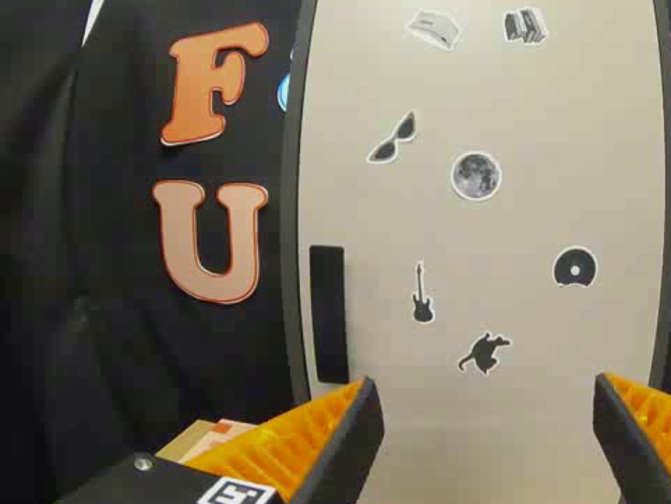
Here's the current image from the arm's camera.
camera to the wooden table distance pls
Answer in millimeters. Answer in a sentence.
I can't spot any wooden table.
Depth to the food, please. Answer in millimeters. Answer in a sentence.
I can't spot any food.
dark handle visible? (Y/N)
Y.
